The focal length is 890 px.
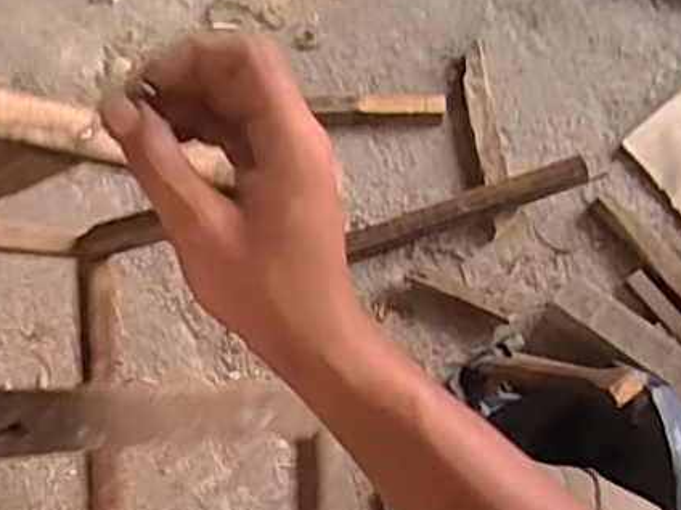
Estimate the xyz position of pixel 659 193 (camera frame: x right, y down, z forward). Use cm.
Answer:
(35.0, -6.6, 98.0)

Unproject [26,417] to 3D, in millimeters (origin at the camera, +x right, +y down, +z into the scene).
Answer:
(-141, 74, 400)

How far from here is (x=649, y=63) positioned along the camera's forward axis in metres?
1.068

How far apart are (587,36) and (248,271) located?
86.8cm

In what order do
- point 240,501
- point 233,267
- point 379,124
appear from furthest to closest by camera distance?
point 379,124 > point 240,501 > point 233,267

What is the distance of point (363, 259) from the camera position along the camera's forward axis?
94.6cm

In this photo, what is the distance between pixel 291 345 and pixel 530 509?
0.374 ft

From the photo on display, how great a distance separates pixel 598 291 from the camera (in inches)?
35.99

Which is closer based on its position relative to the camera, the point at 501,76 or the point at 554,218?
the point at 554,218

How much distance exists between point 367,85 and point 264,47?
738mm

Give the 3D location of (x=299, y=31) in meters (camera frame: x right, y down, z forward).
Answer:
(-0.049, -0.269, 1.111)

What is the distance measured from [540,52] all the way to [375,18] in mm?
206

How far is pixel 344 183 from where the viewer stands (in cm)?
99.7

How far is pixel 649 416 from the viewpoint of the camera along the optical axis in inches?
26.97

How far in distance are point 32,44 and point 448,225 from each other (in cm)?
52.1

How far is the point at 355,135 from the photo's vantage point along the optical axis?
1026mm

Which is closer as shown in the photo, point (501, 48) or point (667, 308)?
point (667, 308)

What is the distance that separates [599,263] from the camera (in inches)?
36.58

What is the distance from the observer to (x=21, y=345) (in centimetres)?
89.6

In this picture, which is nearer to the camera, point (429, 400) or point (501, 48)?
point (429, 400)

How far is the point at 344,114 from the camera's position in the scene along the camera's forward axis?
1.014m

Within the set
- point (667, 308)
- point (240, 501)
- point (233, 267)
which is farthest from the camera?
point (667, 308)

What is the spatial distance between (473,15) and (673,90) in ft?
0.846
